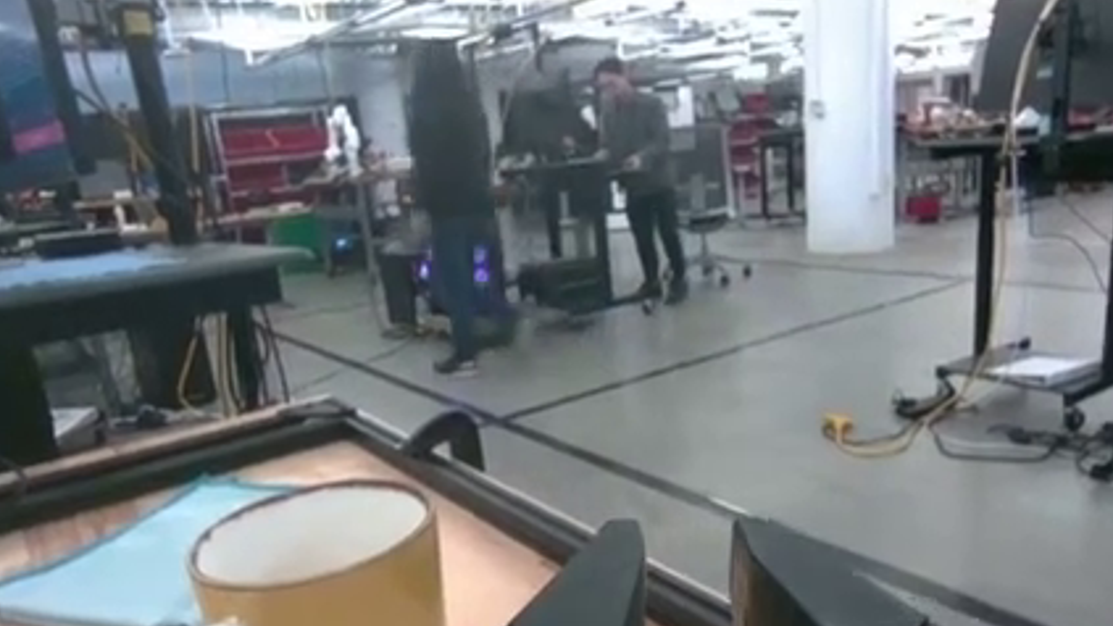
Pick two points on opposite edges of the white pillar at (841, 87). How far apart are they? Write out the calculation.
Real span: about 50.3 cm
Endpoints: (807, 88), (894, 87)
Apparent span = sqrt((894 - 807)^2 + (88 - 87)^2) = 87 px
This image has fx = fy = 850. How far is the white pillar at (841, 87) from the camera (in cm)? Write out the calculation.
Distance = focal length * real span / apparent span = 850 * 50.3 / 87 = 491.4 cm
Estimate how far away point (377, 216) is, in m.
5.513
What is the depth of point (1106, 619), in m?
1.849
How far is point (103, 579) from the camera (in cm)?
55.5
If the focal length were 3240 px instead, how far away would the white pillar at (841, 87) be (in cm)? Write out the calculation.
Distance = focal length * real span / apparent span = 3240 * 50.3 / 87 = 1873.2 cm
